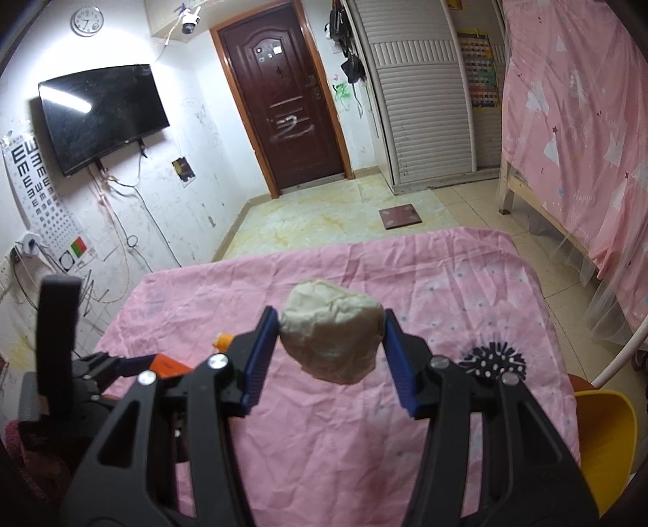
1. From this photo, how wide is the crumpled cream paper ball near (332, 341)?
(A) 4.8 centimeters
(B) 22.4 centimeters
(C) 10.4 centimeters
A
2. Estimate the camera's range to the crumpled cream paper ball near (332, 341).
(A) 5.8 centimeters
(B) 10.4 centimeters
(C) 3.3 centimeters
B
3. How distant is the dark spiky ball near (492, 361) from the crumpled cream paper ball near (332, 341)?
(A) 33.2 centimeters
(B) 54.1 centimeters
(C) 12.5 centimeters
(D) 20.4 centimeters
C
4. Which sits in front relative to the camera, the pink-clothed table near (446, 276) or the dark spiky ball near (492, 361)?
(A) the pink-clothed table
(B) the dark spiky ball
B
